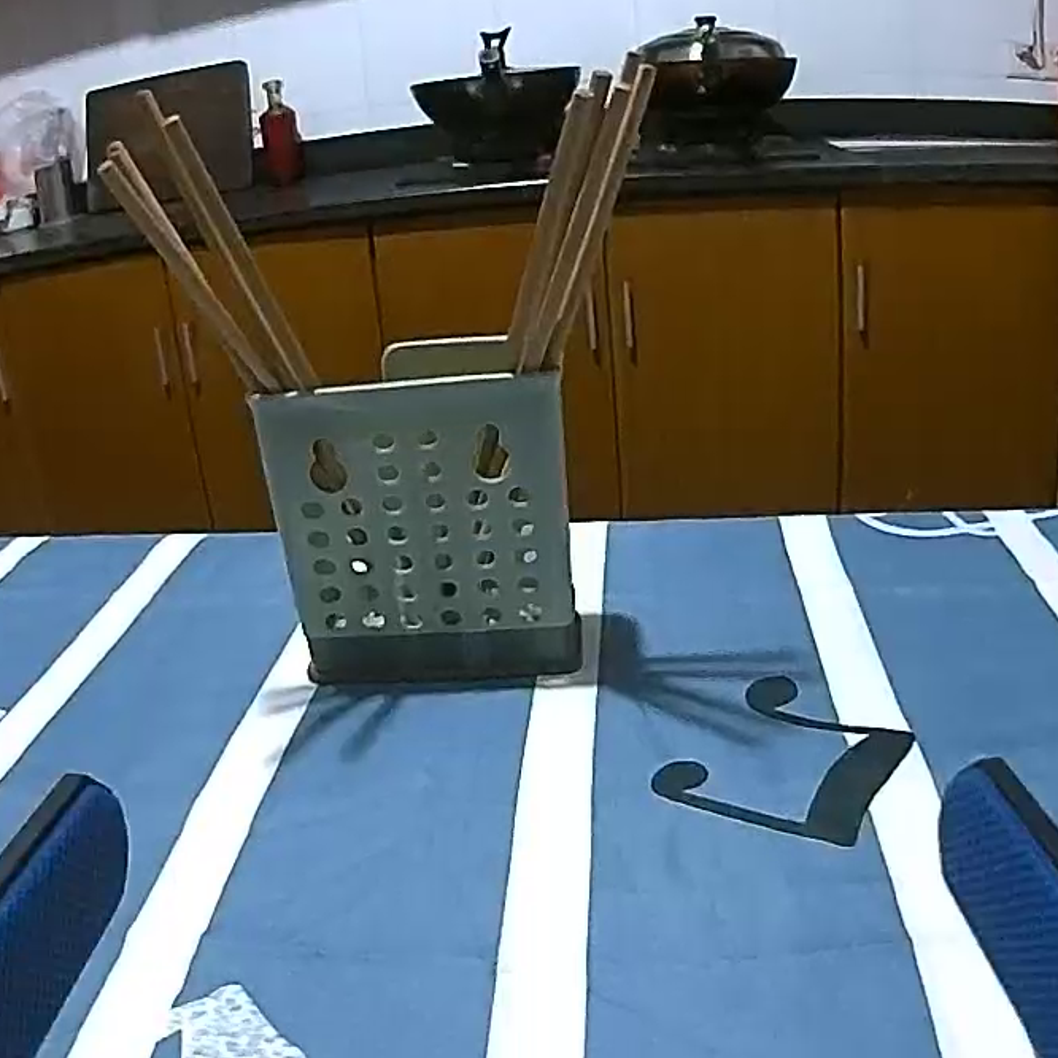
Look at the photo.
When the chopstick at pixel (170, 248) is dragged toward the photo's centre, which side of it leads, left or right? -> right
If this photo were rotated 90 degrees counterclockwise, would the thinner wooden stick at pixel (523, 312) be above or below the chopstick at pixel (170, 248)? -> above
